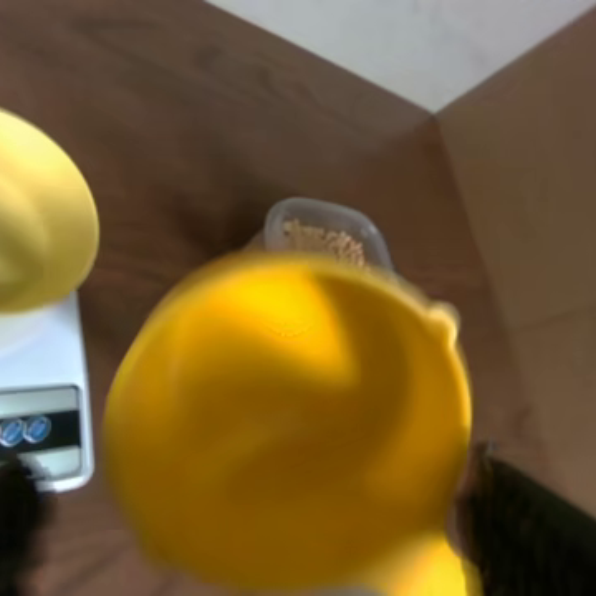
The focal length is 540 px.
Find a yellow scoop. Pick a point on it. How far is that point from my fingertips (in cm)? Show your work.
Where the fingertips would meet: at (254, 488), depth ≈ 9.5 cm
Yellow scoop: at (290, 416), depth ≈ 12.4 cm
Forward = object depth − fingertip depth = 12.4 − 9.5 = 2.9 cm
Right of the fingertips ≈ 0.8 cm
Down from the fingertips ≈ -0.7 cm
Distance = √(forward² + right² + down²) = √(2.9² + 0.8² + (-0.7)²) = 3.1 cm
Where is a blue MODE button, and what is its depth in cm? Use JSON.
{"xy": [40, 424], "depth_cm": 32.0}
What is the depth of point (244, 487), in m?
0.118
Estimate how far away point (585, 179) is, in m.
0.797
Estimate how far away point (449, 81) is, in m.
0.901
